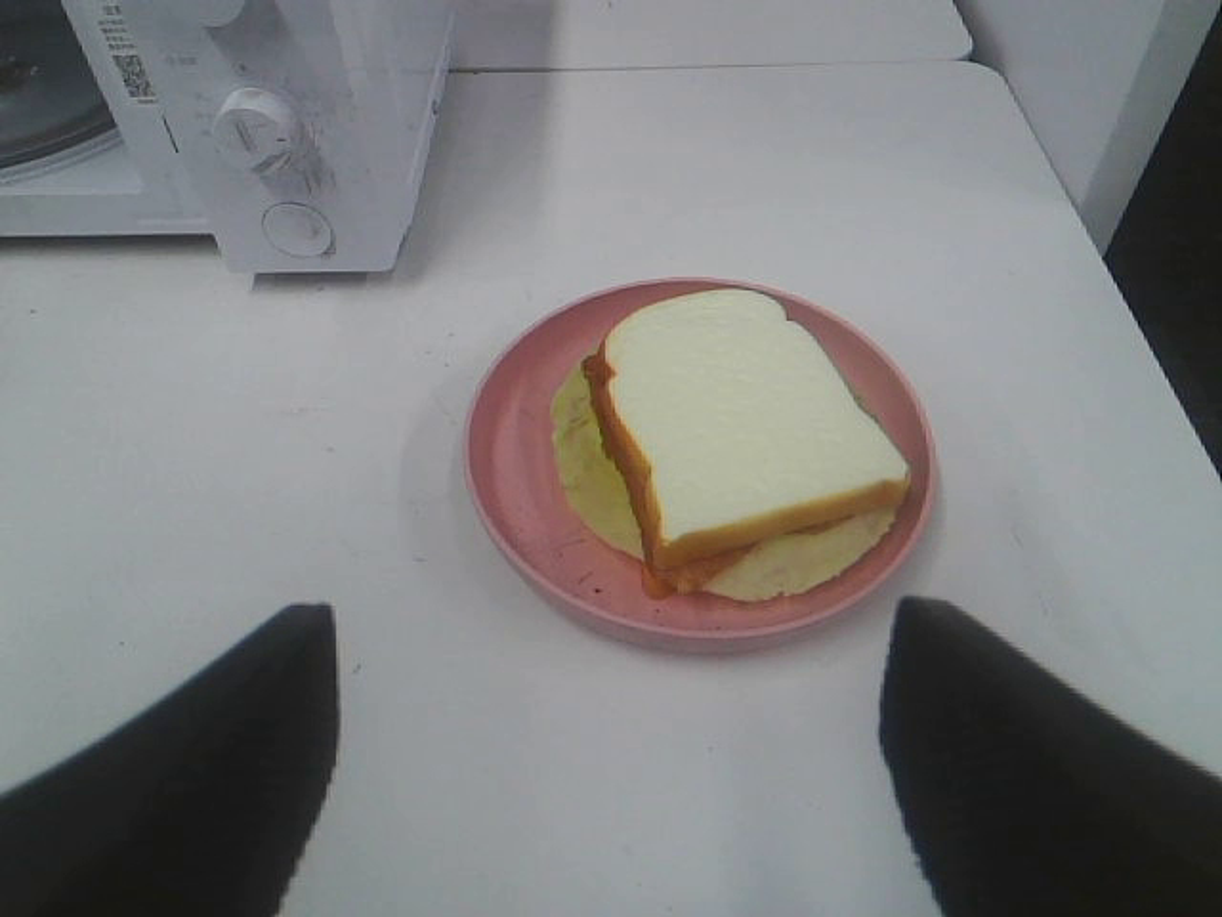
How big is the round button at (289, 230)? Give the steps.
Actual span ≈ 3.5 cm
Edges: (264, 230), (331, 230)
Span in the image = 331 − 264 = 67 px
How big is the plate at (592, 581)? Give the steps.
Actual span ≈ 20.4 cm
Edges: (466, 465), (934, 465)
Span in the image = 934 − 466 = 468 px
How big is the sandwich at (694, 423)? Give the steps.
Actual span ≈ 14.7 cm
Edges: (611, 330), (829, 575)
Span in the image = √((829 − 611)² + (575 − 330)²) = 328 px
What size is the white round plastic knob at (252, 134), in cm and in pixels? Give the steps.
Actual span ≈ 4.0 cm
Edges: (231, 164), (280, 98)
Span in the image = √((280 − 231)² + (164 − 98)²) = 82 px
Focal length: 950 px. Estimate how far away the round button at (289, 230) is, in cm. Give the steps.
Depth = focal length × actual span ÷ span in the image = 950 × 3.5 ÷ 67 = 49.6 cm
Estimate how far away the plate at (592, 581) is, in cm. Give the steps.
Depth = focal length × actual span ÷ span in the image = 950 × 20.4 ÷ 468 = 41.4 cm
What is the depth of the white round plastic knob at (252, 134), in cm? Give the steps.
Depth = focal length × actual span ÷ span in the image = 950 × 4.0 ÷ 82 = 46.3 cm
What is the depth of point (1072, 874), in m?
0.079
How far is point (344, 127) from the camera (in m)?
0.459
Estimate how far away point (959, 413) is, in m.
0.474
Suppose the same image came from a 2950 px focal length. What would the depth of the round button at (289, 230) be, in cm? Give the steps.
Depth = focal length × actual span ÷ span in the image = 2950 × 3.5 ÷ 67 = 154.1 cm
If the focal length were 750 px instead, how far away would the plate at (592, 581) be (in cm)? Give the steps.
Depth = focal length × actual span ÷ span in the image = 750 × 20.4 ÷ 468 = 32.7 cm
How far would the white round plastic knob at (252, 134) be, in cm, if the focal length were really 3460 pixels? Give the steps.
Depth = focal length × actual span ÷ span in the image = 3460 × 4.0 ÷ 82 = 168.8 cm
